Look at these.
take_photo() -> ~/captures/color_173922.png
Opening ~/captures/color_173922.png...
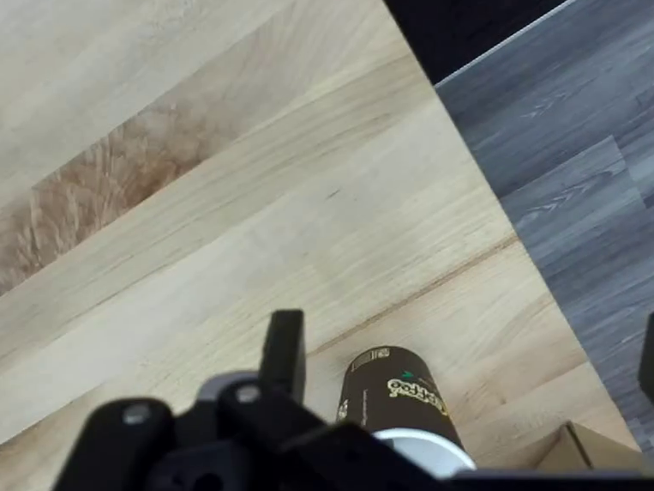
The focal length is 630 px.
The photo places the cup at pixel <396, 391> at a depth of 14.1in.
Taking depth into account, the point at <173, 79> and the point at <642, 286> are 52.0in apart.
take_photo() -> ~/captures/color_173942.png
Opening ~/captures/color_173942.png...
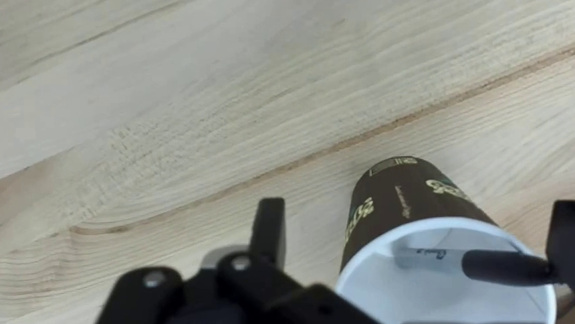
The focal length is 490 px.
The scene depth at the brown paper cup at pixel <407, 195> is 8.2in.
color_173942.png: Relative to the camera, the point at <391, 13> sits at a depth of 9.9in.
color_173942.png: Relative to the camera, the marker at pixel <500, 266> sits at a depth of 7.3in.
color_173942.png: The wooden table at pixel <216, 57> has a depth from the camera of 10.5in.
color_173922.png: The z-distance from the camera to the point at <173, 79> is 14.2in.
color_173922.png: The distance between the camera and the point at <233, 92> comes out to 14.2in.
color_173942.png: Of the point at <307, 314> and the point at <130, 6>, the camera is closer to the point at <307, 314>.
